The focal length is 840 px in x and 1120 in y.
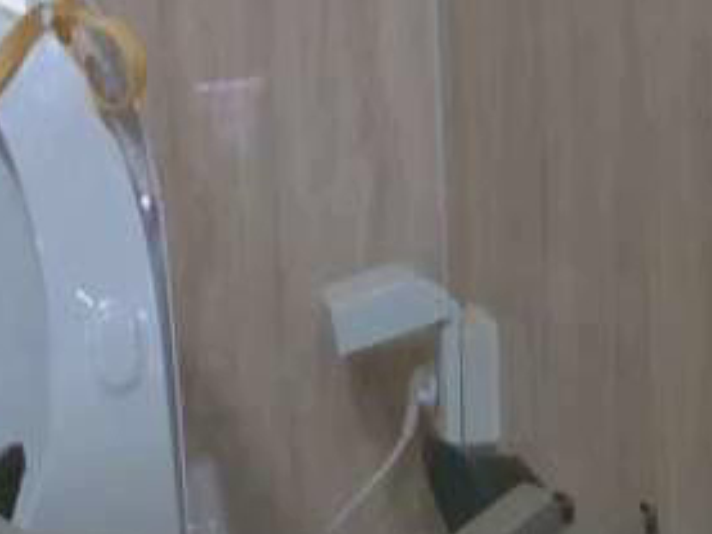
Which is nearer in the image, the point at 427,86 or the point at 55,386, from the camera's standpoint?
the point at 55,386

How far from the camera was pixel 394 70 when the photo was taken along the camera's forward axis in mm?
943

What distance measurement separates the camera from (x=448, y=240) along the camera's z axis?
0.95m

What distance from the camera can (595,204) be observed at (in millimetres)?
621

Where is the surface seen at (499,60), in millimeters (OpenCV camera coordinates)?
(125, -141, 777)

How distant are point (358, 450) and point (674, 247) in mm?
495

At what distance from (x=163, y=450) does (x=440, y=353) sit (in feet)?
1.17

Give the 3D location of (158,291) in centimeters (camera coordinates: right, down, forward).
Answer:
(-13.6, 1.2, 56.3)

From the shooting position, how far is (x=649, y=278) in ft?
1.84

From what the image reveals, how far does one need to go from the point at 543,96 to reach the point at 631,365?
0.18 m

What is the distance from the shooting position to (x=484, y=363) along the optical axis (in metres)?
0.83

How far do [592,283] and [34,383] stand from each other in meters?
0.41

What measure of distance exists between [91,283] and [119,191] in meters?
0.05

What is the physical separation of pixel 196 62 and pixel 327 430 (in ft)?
1.12

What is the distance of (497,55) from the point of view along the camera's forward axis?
78.3cm

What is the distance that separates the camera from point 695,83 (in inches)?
19.78

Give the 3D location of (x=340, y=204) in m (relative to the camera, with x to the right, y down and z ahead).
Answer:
(-0.020, -0.055, 0.942)

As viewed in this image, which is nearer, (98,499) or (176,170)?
(98,499)

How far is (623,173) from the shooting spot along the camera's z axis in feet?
1.92

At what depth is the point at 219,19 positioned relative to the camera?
0.90 m
